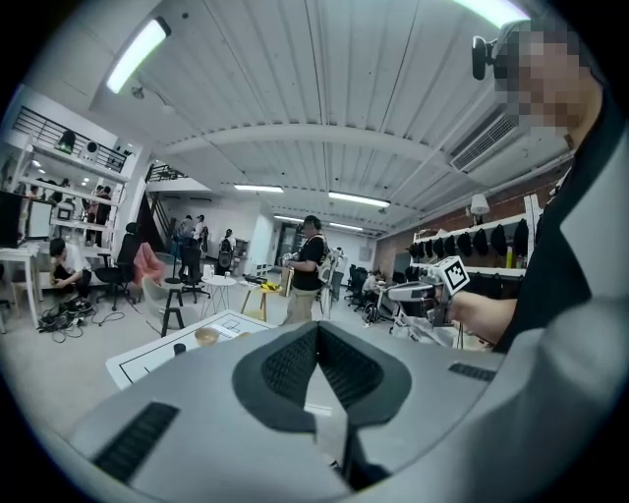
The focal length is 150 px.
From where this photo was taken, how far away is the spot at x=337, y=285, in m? Approx. 4.206 meters
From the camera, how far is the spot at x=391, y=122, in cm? Approx. 126.3 centimeters
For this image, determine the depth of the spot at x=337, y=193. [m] Approx. 2.755 meters
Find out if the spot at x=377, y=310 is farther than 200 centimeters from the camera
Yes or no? Yes
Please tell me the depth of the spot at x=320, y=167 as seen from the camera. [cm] Approx. 258.1 centimeters
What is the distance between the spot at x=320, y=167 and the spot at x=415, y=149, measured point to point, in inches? Approx. 64.7 inches
